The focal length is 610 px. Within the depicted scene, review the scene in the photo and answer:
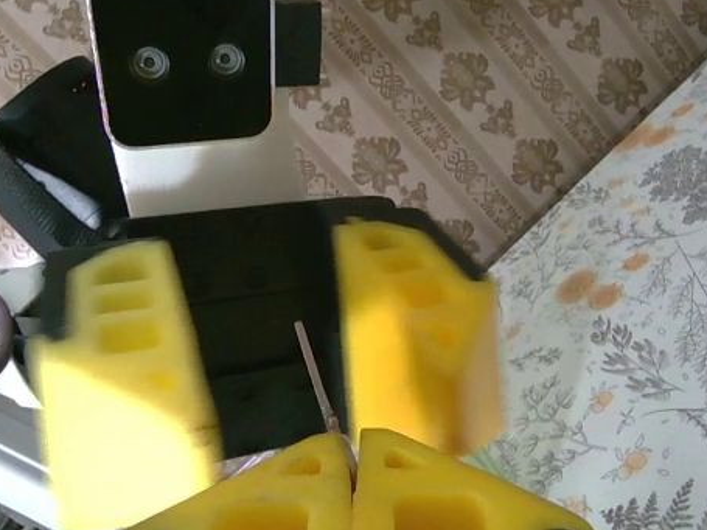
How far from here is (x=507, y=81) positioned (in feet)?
2.33

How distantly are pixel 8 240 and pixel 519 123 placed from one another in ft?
1.99

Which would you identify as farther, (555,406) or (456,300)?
(555,406)

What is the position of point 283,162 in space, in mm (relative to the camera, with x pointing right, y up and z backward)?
(-20, 30, -174)

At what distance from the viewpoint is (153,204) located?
0.556ft

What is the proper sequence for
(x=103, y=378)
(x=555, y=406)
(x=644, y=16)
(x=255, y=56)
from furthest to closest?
(x=644, y=16) > (x=555, y=406) > (x=255, y=56) > (x=103, y=378)

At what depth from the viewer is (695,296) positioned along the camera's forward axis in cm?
42.6

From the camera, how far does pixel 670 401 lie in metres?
0.38

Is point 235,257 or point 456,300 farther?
point 235,257

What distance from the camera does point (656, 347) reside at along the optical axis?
1.373 feet

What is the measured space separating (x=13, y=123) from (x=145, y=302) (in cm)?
12.6

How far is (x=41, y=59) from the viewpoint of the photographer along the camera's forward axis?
62.7 centimetres

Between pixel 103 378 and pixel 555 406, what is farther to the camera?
pixel 555 406

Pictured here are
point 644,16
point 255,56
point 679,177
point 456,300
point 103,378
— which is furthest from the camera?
point 644,16

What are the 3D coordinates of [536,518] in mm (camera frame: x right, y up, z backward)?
(20, -27, -67)

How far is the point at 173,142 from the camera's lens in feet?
0.52

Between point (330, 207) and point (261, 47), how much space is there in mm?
45

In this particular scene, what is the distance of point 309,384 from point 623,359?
0.33 meters

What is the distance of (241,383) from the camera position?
16.4 cm

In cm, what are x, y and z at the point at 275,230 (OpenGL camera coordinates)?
(-2.1, 0.9, -16.5)

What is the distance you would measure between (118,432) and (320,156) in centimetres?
62.2

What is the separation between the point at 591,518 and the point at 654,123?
443mm

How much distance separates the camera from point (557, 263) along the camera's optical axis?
584mm
